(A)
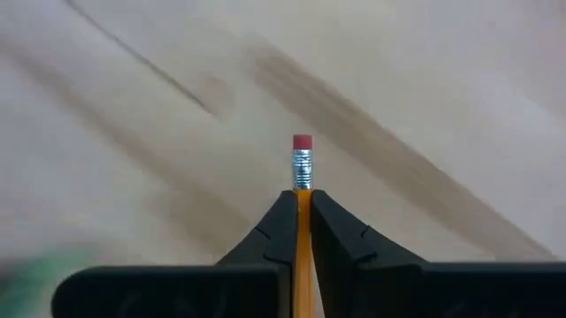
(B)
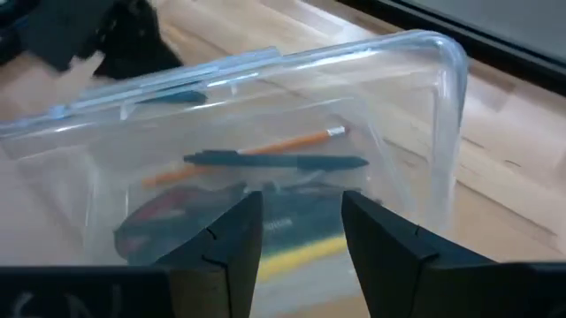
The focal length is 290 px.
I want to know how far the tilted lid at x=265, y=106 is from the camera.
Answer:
~10.8 inches
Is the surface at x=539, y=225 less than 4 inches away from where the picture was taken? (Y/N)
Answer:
N
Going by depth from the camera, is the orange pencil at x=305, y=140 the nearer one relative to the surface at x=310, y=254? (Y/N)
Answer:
N
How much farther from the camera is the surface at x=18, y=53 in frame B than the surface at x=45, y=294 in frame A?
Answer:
6.2 inches
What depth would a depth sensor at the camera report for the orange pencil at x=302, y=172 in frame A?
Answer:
~4.2 inches
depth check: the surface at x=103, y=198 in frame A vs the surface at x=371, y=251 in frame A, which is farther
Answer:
the surface at x=103, y=198 in frame A
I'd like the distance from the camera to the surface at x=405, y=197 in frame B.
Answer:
~8.8 inches
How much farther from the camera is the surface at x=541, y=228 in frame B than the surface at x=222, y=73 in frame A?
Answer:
2.4 inches
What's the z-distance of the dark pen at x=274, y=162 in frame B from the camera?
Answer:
~9.7 inches
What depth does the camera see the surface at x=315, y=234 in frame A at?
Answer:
~3.6 inches
